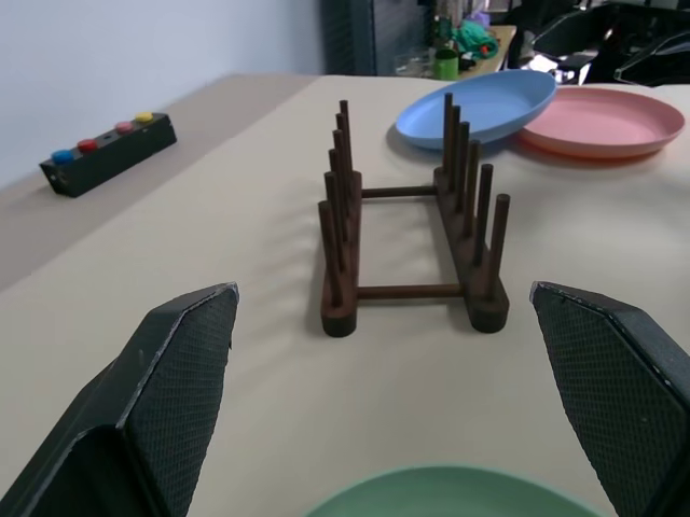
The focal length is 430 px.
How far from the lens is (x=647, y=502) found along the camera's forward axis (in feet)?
0.211

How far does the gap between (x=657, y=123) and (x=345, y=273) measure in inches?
16.42

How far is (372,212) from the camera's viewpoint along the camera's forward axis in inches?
16.20

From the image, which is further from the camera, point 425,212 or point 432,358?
point 425,212

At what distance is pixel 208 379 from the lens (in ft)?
0.270

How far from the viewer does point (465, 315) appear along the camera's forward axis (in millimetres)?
296

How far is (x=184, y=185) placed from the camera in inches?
19.86

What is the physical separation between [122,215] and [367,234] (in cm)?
27.4

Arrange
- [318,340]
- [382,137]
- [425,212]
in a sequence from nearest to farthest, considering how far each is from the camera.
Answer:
[318,340]
[425,212]
[382,137]

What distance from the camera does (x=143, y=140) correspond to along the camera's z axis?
57.6 centimetres

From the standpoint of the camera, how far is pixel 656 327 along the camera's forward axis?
7.2 cm

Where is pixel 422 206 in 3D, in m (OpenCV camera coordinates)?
(0.074, -0.054, 0.415)

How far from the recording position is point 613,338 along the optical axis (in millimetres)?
72

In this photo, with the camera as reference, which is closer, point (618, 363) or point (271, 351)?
point (618, 363)

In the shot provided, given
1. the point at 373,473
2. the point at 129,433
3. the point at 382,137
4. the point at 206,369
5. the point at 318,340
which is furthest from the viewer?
the point at 382,137

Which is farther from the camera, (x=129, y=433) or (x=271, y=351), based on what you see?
(x=271, y=351)

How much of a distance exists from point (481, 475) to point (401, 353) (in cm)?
10.1

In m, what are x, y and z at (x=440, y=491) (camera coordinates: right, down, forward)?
(0.041, 0.101, 0.185)

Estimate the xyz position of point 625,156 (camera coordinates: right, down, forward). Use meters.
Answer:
(0.281, -0.106, 0.424)

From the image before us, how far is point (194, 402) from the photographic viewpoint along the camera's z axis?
76 mm

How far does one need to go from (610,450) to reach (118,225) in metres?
0.476

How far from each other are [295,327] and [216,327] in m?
0.213

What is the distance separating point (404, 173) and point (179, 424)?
431mm
